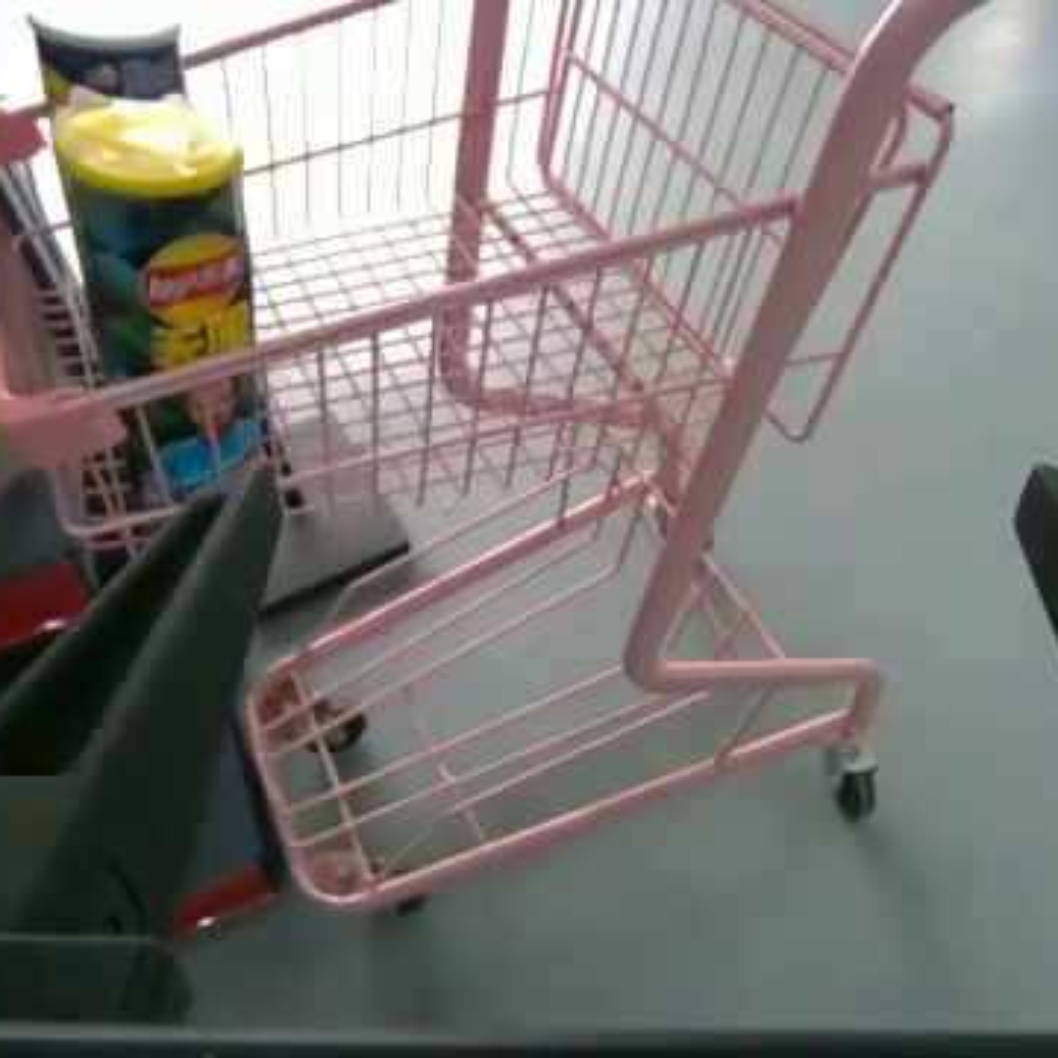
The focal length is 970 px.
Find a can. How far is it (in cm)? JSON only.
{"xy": [119, 60], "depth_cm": 45.1}
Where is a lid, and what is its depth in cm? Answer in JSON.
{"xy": [139, 145], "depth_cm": 36.5}
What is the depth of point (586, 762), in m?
1.082
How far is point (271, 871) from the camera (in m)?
0.921
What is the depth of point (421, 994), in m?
0.931
